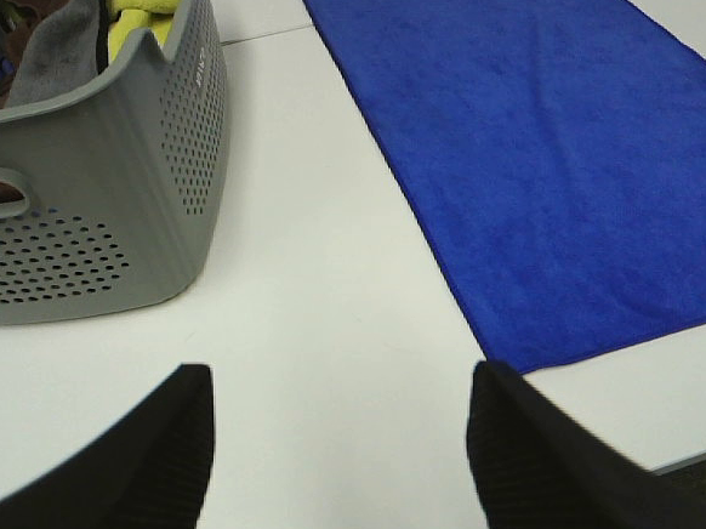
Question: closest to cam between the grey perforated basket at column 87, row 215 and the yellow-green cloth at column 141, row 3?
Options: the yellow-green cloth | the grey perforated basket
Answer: the grey perforated basket

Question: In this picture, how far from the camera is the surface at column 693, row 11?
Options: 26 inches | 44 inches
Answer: 26 inches

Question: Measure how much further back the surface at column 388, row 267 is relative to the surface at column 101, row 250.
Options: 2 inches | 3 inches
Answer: 3 inches

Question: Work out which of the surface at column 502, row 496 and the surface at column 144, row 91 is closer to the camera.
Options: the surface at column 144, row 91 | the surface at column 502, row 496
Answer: the surface at column 502, row 496

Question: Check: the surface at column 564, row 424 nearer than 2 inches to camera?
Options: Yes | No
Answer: No

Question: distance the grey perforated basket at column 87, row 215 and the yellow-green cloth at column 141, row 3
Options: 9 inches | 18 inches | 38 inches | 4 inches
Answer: 9 inches

